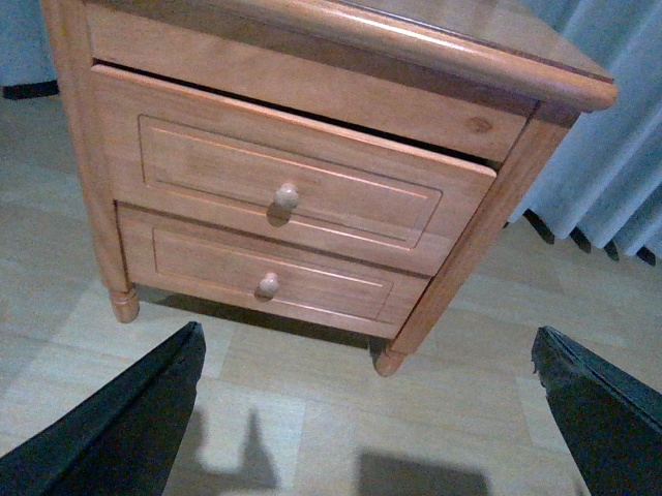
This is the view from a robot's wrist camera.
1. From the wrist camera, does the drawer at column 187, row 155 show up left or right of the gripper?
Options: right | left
left
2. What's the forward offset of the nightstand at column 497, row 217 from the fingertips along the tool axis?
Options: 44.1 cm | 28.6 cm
28.6 cm
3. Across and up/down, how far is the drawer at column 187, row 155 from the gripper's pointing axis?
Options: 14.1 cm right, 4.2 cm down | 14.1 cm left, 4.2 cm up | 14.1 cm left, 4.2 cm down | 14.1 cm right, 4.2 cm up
14.1 cm left, 4.2 cm down
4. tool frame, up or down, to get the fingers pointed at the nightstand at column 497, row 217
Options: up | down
down
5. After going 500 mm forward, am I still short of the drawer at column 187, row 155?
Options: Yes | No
No
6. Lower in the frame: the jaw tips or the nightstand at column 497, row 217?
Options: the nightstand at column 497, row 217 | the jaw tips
the jaw tips
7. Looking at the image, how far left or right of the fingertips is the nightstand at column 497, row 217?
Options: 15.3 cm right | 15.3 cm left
15.3 cm right
